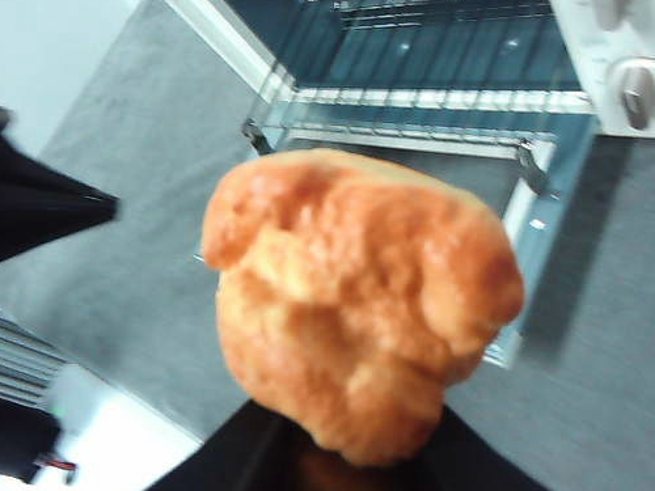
Locate the open oven with one point.
Answer:
(645, 45)
Length of the straight line joining the spot at (591, 45) and the spot at (155, 415)?
Answer:
Around 43.1 cm, point to point.
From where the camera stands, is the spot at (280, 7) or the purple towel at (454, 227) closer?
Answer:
I don't see the purple towel anywhere in the frame.
So how far away from us is the spot at (32, 203) in this picture?
Answer:
I'd estimate 32.2 cm.
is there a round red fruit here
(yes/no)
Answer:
No
In terms of depth, which comes first from the camera: the golden-brown bread at (356, 296) or the spot at (198, 288)?
Answer:
That's the golden-brown bread at (356, 296).
